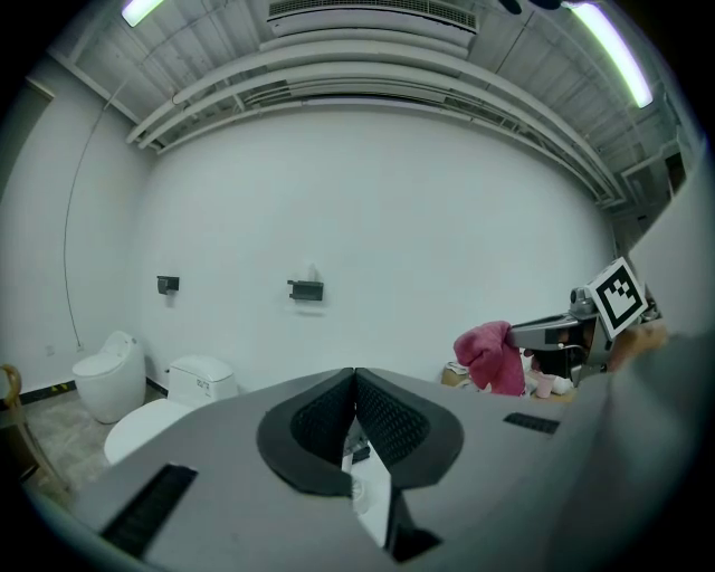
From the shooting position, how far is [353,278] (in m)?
0.888

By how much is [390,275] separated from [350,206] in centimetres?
45.2

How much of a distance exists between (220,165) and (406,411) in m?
1.702

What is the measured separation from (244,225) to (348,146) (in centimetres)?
83.5

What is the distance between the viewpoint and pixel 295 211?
903mm

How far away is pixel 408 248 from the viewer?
0.888 metres

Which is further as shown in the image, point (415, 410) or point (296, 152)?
point (296, 152)

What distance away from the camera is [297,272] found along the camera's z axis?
2.929ft

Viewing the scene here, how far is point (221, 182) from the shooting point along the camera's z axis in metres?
0.923

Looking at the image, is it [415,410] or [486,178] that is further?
[486,178]

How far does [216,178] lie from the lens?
92.5 cm

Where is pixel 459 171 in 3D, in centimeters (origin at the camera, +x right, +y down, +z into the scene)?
(70.1, -78.3, 90.2)

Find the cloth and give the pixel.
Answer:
(489, 355)

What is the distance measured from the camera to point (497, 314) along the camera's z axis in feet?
2.853

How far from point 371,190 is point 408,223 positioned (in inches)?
11.48

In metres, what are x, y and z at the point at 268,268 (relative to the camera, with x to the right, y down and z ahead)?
(-0.497, -0.105, 0.896)

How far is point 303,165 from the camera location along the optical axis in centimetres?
91.3
